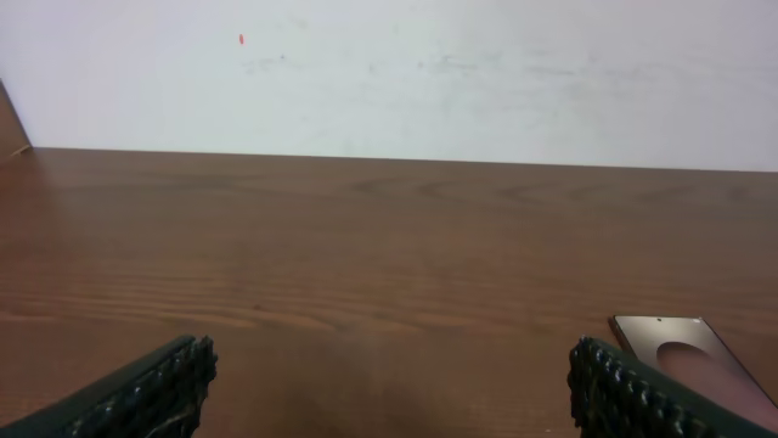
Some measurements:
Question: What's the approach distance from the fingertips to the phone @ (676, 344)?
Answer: 0.171m

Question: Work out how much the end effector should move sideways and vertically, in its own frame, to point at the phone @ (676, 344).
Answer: right by 0.232m, then down by 0.160m

